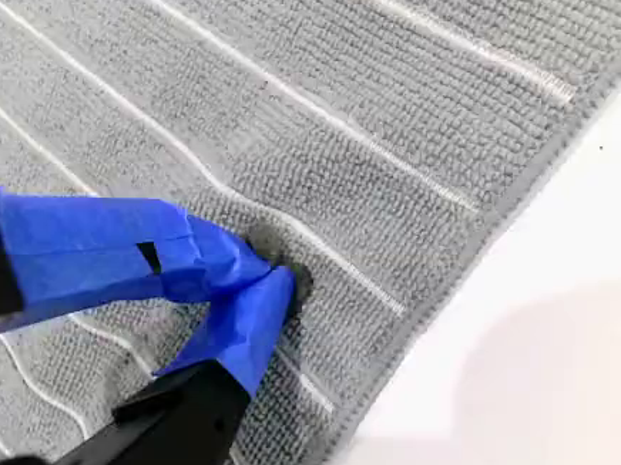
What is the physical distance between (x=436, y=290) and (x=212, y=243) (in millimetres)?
43

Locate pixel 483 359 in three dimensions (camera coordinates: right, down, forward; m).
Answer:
(0.032, 0.023, 0.118)

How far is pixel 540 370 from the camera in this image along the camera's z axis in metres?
0.113

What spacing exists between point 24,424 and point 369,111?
125mm

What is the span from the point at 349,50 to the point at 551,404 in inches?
3.10

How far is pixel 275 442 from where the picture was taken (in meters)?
0.143

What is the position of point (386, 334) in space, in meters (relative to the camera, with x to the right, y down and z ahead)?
(0.015, 0.020, 0.129)

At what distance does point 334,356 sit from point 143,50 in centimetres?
8.9

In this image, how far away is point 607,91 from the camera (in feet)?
0.364

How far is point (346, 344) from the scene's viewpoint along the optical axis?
134 mm

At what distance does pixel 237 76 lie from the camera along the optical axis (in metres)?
0.146

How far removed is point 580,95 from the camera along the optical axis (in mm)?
113

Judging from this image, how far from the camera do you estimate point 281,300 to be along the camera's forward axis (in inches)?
5.11

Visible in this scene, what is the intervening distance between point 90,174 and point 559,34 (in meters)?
0.115

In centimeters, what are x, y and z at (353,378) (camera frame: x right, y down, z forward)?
(0.9, 3.0, 13.3)

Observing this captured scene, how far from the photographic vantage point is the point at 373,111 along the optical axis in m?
0.130

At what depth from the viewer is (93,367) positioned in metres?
0.165

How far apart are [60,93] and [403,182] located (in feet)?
0.331

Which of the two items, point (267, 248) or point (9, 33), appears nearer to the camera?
point (267, 248)

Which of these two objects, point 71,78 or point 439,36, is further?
point 71,78

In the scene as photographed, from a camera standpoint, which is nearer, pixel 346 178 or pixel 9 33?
pixel 346 178
